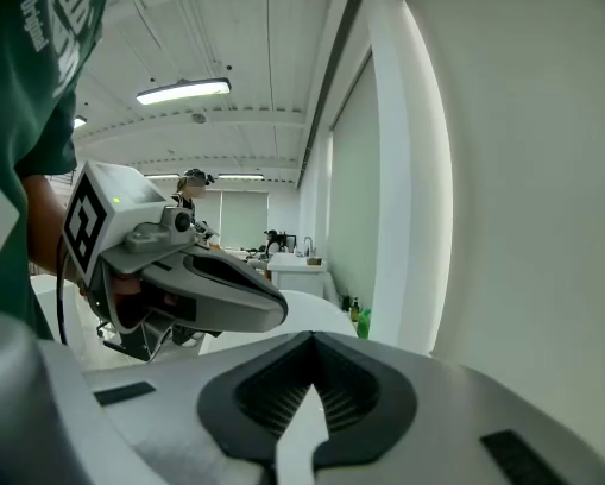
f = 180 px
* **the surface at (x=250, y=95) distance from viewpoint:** 1.90 meters
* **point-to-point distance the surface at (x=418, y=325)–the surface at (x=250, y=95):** 2.79 meters
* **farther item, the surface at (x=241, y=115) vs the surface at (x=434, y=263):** the surface at (x=241, y=115)
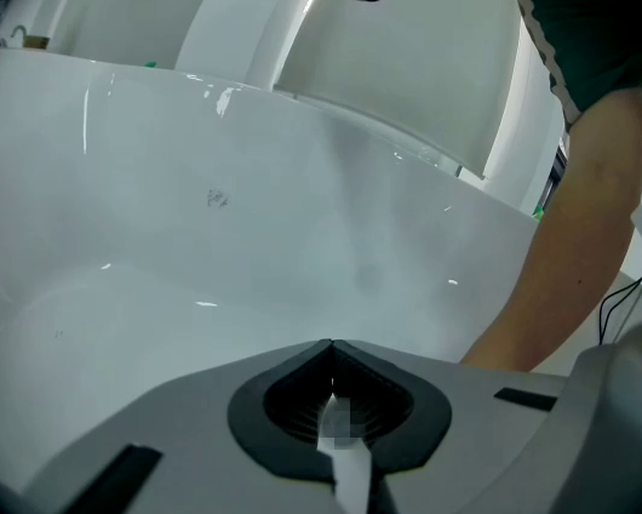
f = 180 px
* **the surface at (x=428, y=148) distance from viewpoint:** 0.47 meters
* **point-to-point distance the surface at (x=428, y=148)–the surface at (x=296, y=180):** 0.47 meters
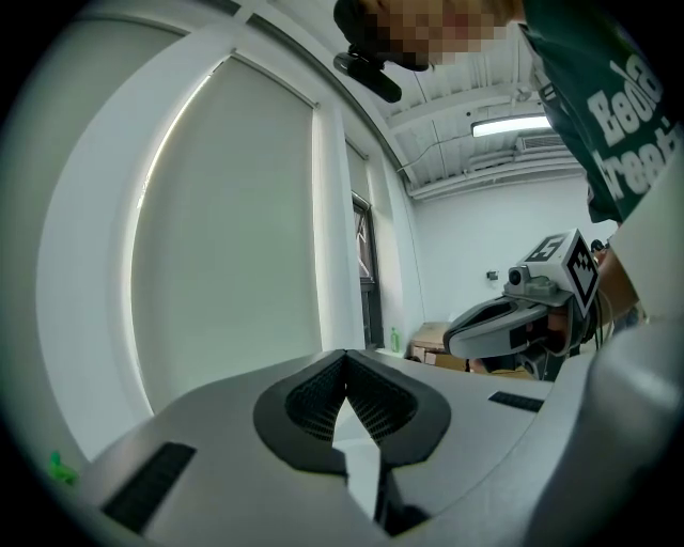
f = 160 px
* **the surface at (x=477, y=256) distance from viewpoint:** 2.03 meters
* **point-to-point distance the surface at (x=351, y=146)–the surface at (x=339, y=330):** 1.68 meters
